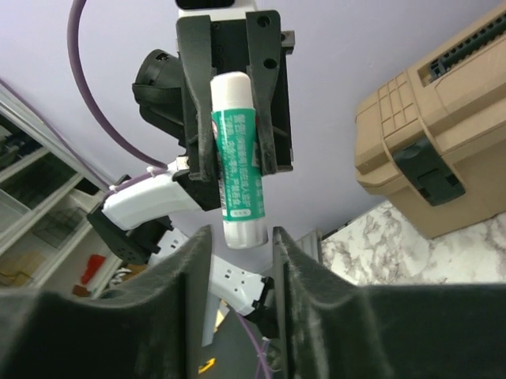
What length does the green glue stick have? [cm] No need to be exact. Just the number.
7

Please tell me the depth of the green glue stick as seen from the camera. [cm] No need to be exact. Just the number.
13

